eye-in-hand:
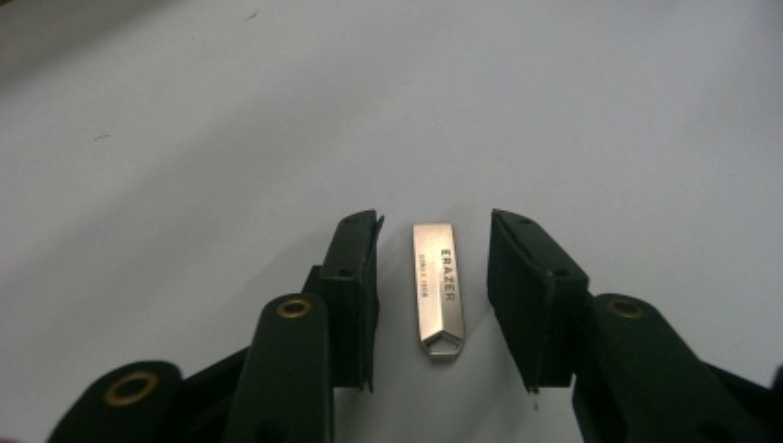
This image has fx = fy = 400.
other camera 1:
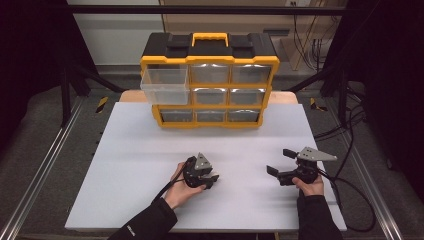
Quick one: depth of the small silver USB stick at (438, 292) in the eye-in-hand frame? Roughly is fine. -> That's 0.11 m.
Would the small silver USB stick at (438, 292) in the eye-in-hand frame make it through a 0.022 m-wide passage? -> Yes
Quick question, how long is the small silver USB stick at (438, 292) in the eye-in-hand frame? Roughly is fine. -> About 0.04 m, I think.
